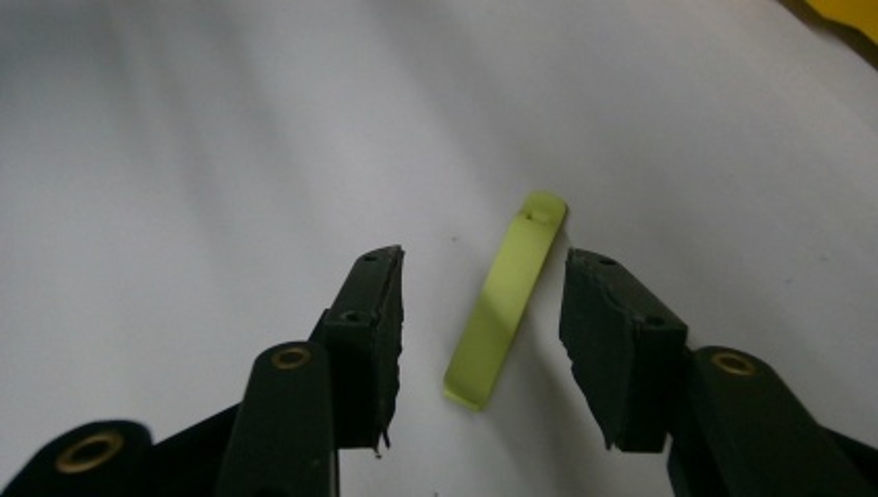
Physically, the flat yellow-green clip is about 6.8 cm in length.
Edge to edge, the flat yellow-green clip spans 1.2 cm.
The distance between the lens and the flat yellow-green clip is 12.4 cm.
